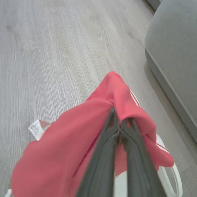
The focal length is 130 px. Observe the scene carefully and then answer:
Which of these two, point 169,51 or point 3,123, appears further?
point 3,123

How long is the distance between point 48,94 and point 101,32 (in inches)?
15.73

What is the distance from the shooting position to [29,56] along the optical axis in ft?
1.906

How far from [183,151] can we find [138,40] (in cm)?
55.2

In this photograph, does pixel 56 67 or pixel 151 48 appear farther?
pixel 56 67

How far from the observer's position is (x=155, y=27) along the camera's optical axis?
39.8 cm

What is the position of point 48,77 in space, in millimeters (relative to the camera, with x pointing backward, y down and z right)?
(-539, -80, -183)

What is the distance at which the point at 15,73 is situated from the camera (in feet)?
1.777

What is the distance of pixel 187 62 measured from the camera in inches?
12.30

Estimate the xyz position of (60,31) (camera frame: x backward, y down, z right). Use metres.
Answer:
(-0.657, -0.319, -0.177)

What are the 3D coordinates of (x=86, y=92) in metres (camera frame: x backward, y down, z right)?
(-0.512, -0.022, -0.044)

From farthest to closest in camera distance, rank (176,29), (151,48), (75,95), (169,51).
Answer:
(75,95)
(151,48)
(169,51)
(176,29)

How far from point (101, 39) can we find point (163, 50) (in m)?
0.348

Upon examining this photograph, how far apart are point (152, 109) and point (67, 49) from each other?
44.1 centimetres

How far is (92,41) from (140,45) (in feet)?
0.766

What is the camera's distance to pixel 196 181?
1.231 ft

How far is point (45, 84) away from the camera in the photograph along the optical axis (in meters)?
0.524

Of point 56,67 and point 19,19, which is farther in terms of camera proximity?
point 19,19

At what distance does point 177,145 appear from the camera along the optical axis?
16.83 inches

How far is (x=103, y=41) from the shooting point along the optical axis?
64.1cm

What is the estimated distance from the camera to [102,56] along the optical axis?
0.598 meters

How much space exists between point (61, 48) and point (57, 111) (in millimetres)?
292

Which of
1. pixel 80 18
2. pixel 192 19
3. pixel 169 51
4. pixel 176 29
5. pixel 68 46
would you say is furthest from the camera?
pixel 80 18
